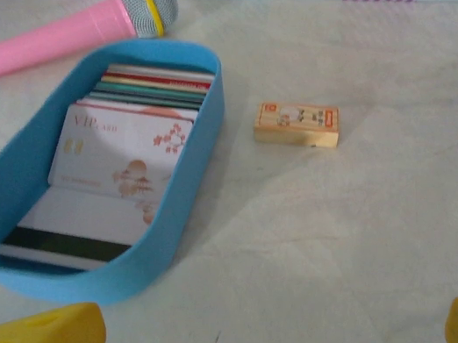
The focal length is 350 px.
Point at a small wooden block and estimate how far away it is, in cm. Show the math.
Location: (282, 123)
Edges: (256, 121), (339, 127)
Span in pixels = √((339 − 256)² + (127 − 121)²) = 83 px
Real span ≈ 6.0 cm
Depth = focal length × real span / span in pixels = 350 × 6.0 / 83 = 25.3 cm
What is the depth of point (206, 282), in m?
0.189
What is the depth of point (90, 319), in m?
0.088
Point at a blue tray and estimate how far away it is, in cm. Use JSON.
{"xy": [22, 164], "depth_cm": 20.0}
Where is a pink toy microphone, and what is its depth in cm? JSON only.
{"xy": [141, 10], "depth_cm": 31.2}
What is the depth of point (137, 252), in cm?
15.5
